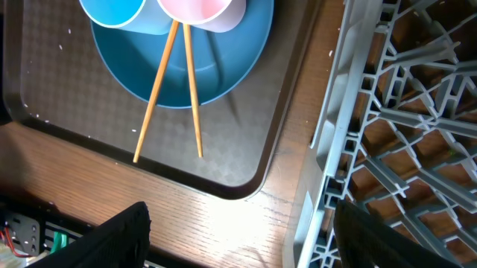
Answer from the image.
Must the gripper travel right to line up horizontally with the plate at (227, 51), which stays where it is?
nope
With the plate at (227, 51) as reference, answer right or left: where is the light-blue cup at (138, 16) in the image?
left
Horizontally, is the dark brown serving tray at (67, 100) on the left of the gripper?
yep
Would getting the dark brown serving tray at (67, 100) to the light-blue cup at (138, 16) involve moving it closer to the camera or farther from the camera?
closer
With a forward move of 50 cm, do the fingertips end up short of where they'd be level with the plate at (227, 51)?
nope
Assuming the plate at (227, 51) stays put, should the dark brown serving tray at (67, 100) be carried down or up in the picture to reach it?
up
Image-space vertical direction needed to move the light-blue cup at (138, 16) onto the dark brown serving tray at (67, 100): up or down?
down
